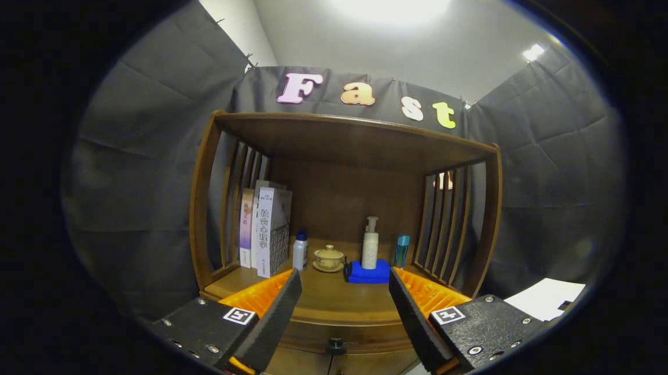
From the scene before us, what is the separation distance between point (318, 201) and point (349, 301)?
14.26 inches

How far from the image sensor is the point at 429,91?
3.755ft

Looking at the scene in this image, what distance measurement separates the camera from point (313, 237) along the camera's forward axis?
0.59 meters

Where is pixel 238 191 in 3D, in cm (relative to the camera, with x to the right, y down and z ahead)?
(-22.9, 1.0, 41.2)

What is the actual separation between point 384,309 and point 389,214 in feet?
1.18

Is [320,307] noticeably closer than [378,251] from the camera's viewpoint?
Yes

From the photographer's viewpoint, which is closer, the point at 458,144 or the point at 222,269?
the point at 458,144

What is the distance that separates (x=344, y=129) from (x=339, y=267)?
40.7 cm

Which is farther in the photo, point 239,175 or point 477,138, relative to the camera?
point 477,138

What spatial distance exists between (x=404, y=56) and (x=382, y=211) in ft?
6.66

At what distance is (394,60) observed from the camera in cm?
155.7

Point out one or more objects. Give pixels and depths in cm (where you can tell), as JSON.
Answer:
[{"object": "saucer", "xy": [329, 268], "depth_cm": 46.5}, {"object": "white pump bottle", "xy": [369, 244], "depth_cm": 50.2}, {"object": "teal bottle", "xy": [401, 251], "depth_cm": 48.4}, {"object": "countertop stand upright books", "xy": [266, 231], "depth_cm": 38.8}, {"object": "blue cap", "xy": [302, 235], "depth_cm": 47.1}, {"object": "white sheet", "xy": [547, 299]}]

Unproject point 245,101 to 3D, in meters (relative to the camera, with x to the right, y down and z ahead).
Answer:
(-0.562, -0.620, 0.983)

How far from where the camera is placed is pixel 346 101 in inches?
42.21

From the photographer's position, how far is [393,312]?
0.28 m

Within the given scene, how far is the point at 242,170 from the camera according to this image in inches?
16.58

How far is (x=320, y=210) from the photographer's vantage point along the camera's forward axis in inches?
23.61

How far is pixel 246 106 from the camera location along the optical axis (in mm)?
981
